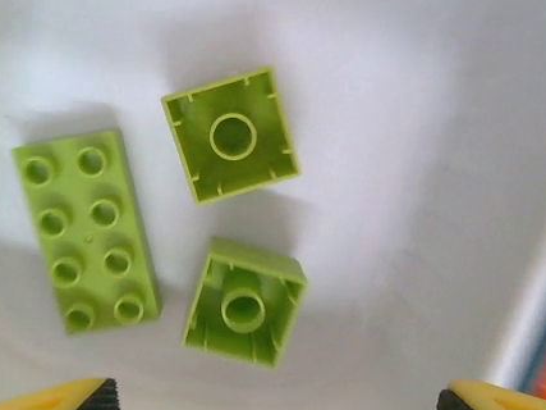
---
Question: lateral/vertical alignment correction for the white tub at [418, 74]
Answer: right by 45mm, up by 43mm

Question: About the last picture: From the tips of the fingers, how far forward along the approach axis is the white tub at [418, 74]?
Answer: 96mm

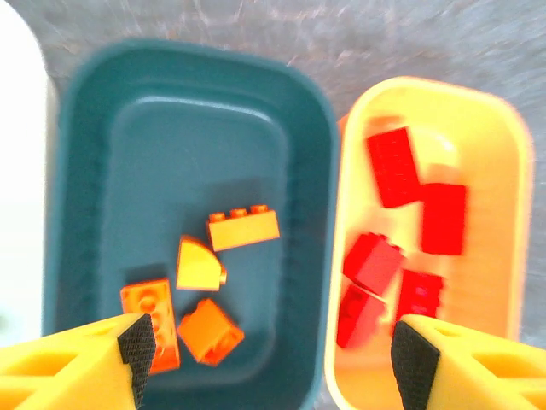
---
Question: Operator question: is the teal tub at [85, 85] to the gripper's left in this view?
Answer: yes

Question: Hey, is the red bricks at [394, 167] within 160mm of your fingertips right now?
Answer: no

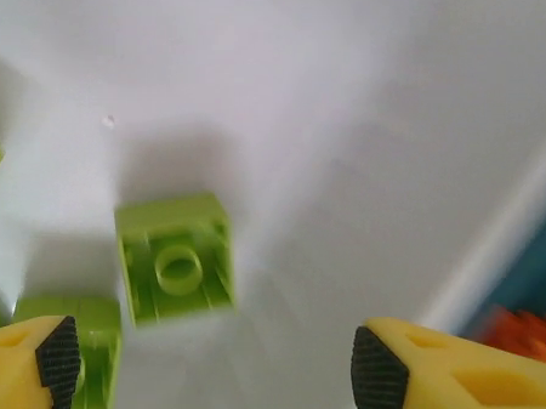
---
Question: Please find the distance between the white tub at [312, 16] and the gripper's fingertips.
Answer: 97mm

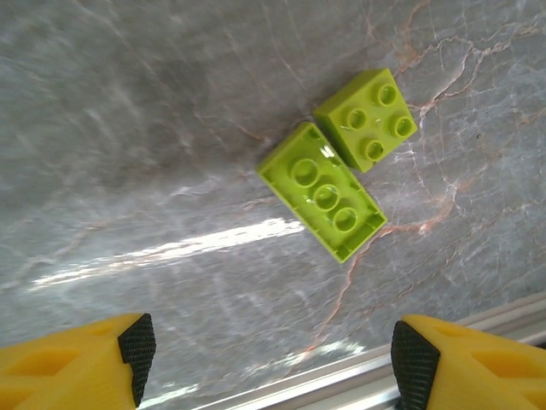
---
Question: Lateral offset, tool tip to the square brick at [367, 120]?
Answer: right by 38mm

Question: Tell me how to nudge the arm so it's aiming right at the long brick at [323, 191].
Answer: right by 23mm, up by 10mm

